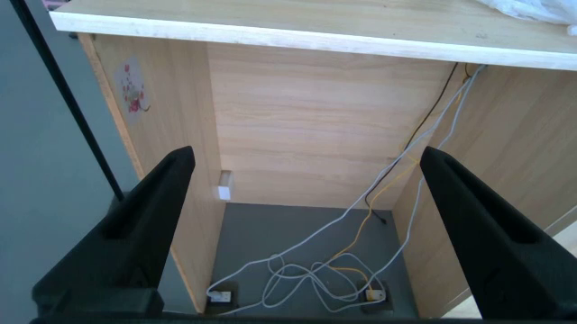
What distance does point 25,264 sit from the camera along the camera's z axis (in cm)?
109.6

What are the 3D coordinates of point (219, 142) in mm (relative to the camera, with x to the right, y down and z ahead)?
(-249, -118, 1087)

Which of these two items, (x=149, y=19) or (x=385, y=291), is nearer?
(x=149, y=19)

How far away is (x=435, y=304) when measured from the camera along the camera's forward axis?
1028 millimetres

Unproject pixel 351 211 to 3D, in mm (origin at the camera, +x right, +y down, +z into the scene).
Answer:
(271, 160, 1352)

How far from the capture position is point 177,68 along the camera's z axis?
1.987 feet

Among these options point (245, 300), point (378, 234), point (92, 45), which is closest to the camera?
point (92, 45)

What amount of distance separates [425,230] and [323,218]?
0.407 m

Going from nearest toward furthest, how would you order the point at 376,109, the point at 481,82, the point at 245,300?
the point at 481,82 → the point at 376,109 → the point at 245,300

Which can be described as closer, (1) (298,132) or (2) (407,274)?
(1) (298,132)

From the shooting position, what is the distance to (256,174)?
1.211 metres

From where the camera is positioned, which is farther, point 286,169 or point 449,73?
point 286,169

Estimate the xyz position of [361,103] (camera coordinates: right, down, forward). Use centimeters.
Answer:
(22.7, -22.9, 96.8)

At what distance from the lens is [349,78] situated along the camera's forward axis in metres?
0.902

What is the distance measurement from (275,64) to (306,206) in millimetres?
679

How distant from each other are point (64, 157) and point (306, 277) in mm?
1098

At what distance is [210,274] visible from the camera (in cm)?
111.4

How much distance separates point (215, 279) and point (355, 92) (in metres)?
0.823

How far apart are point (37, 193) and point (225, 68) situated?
36.97 inches

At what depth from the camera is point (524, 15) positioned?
1.245 feet

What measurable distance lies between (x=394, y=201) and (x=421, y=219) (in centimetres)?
21.7

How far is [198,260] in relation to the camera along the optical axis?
89.2 centimetres

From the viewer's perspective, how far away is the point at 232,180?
47.63 inches
